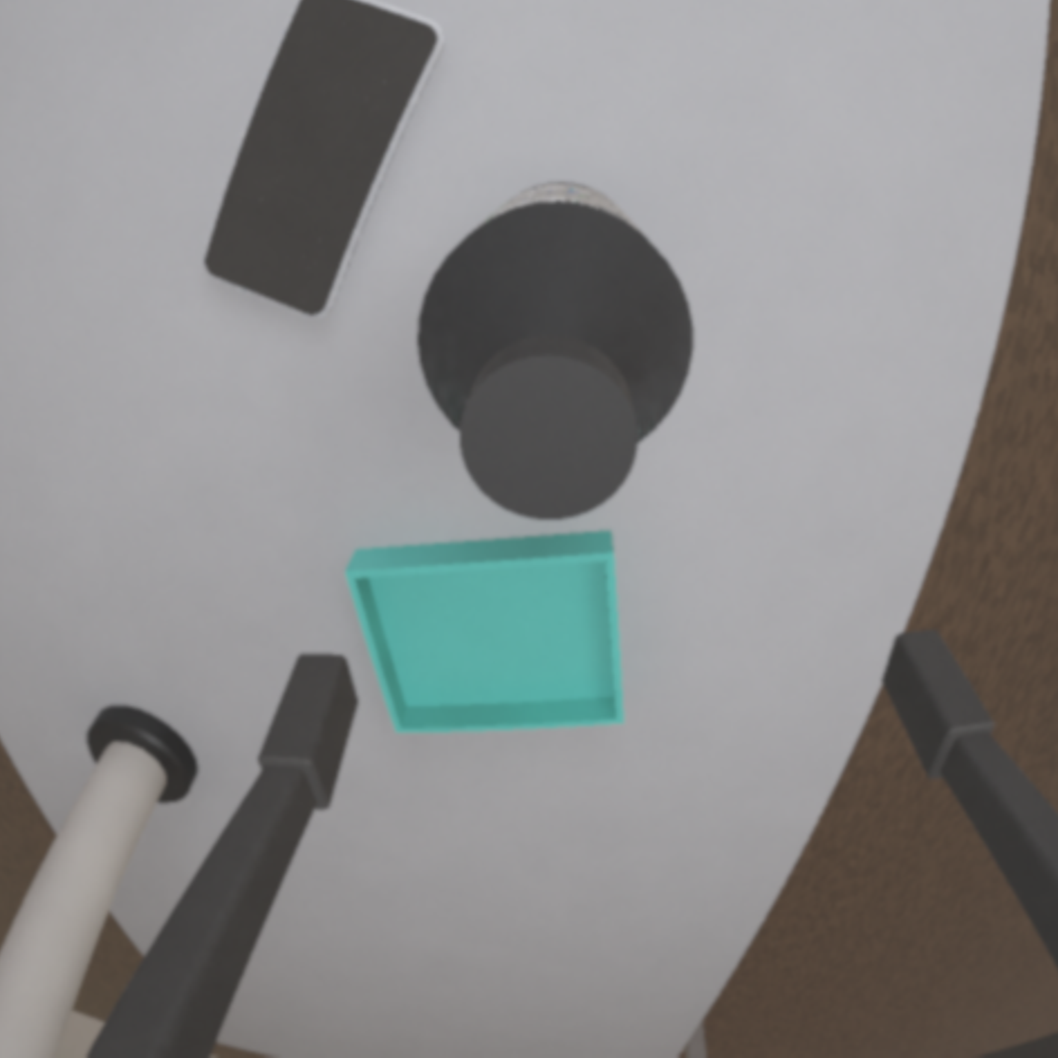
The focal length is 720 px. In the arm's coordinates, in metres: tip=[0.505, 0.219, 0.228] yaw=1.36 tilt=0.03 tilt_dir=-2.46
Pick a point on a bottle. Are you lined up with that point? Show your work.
Bottle: at (554, 388)
Going straight down, the gripper lands at: (591, 332)
Error right in the image ≈ -0.011 m
Error up in the image ≈ 0.043 m (measured in the arm's xy plane; from this camera angle, the point appears below the landing spot)
Image right, in the arm's axes = (cos(yaw), sin(yaw)) = (cos(1.36), sin(1.36)) = (0.209, 0.978)
Image up, in the arm's axes = (-sin(yaw), cos(yaw)) = (-0.978, 0.209)
Move = error right × image right + error up × image up = -0.011 × (0.209, 0.978) + 0.043 × (-0.978, 0.209) = (-0.044, -0.002) m
Target = tip + move = (0.505, 0.219) + (-0.044, -0.002) = (0.461, 0.217) m
Length of the move = √((-0.044)² + (-0.002)²) = 0.044 m
Lined up (within 0.02 m)? 0.044 ≥ 0.02, so no
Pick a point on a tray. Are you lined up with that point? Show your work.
Tray: at (494, 630)
Going straight down, the gripper lands at: (591, 332)
Error right in the image ≈ -0.054 m
Error up in the image ≈ -0.164 m
Image right, in the arm's axes = (cos(yaw), sin(yaw)) = (cos(1.36), sin(1.36)) = (0.209, 0.978)
Image up, in the arm's axes = (-sin(yaw), cos(yaw)) = (-0.978, 0.209)
Move = error right × image right + error up × image up = -0.054 × (0.209, 0.978) + (-0.164) × (-0.978, 0.209) = (0.149, -0.087) m
Target = tip + move = (0.505, 0.219) + (0.149, -0.087) = (0.654, 0.132) m
Length of the move = √(0.149² + (-0.087)²) = 0.173 m
Lined up (within 0.02 m)? 0.173 ≥ 0.02, so no
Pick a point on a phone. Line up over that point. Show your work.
Phone: at (319, 146)
Going straight down, the gripper lands at: (591, 332)
Error right in the image ≈ -0.114 m
Error up in the image ≈ 0.091 m
Image right, in the arm's axes = (cos(yaw), sin(yaw)) = (cos(1.36), sin(1.36)) = (0.209, 0.978)
Image up, in the arm's axes = (-sin(yaw), cos(yaw)) = (-0.978, 0.209)
Move = error right × image right + error up × image up = -0.114 × (0.209, 0.978) + 0.091 × (-0.978, 0.209) = (-0.113, -0.092) m
Target = tip + move = (0.505, 0.219) + (-0.113, -0.092) = (0.392, 0.127) m
Length of the move = √((-0.113)² + (-0.092)²) = 0.146 m
Lined up before the move (within 0.02 m)? 0.146 ≥ 0.02, so no
